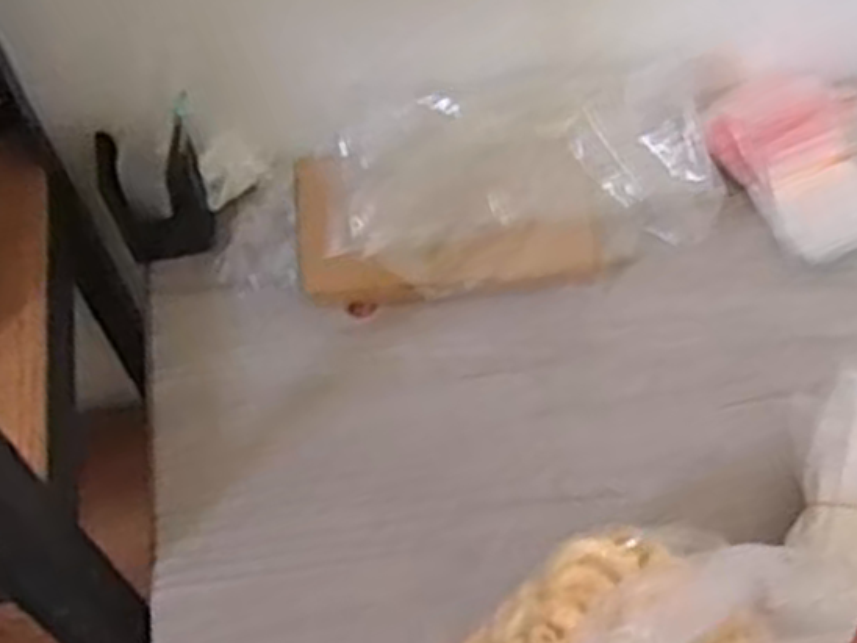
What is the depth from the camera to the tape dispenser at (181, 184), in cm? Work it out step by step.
Edge pixels: (105, 131), (149, 266)
Real span across the line of sight ≈ 9.8 cm
Span in pixels = √((149 - 105)² + (266 - 131)²) = 142 px
Focal length ≈ 1180 px
Depth = focal length · real span / span in pixels = 1180 · 9.8 / 142 = 81.4 cm
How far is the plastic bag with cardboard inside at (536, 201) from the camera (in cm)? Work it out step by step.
Edge pixels: (298, 221), (709, 152)
Real span across the line of sight ≈ 28.4 cm
Span in pixels = √((709 - 298)² + (221 - 152)²) = 417 px
Depth = focal length · real span / span in pixels = 1180 · 28.4 / 417 = 80.4 cm
